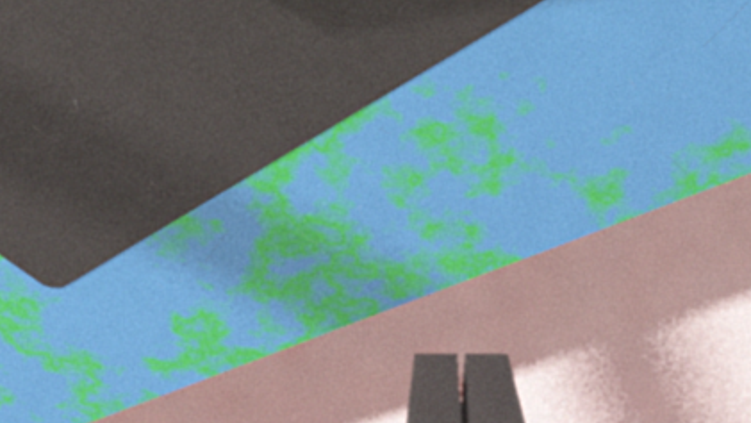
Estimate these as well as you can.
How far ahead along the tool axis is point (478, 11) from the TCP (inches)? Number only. 10.8
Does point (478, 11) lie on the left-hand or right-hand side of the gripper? right
